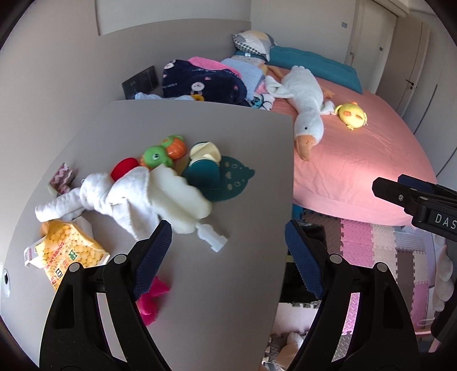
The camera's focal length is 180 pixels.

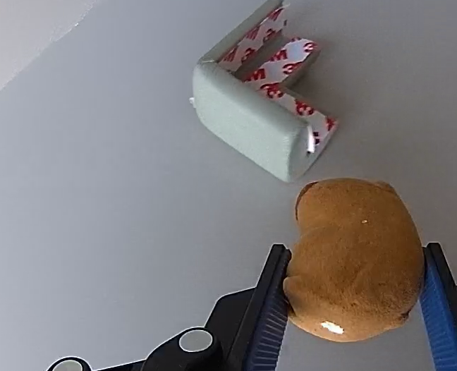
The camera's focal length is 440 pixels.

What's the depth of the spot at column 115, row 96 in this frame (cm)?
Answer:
20.5 cm
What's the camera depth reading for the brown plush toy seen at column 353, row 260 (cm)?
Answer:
9.6 cm
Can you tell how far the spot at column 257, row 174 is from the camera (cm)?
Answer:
17.0 cm
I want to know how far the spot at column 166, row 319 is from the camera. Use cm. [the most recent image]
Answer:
14.7 cm
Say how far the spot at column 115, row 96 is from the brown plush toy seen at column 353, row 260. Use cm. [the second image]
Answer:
15.0 cm
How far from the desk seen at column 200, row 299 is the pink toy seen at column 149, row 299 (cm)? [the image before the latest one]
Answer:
4.8 cm
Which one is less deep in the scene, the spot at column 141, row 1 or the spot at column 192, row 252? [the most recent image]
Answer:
The spot at column 192, row 252
